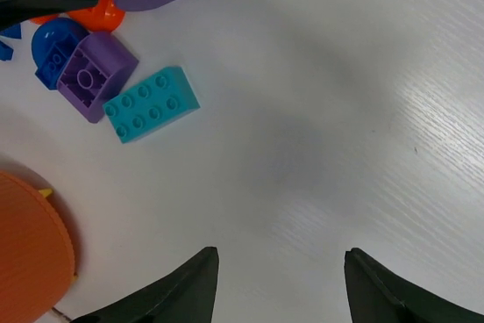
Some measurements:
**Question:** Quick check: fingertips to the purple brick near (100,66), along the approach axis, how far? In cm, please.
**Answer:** About 15 cm

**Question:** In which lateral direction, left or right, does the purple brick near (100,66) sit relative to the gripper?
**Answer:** Left

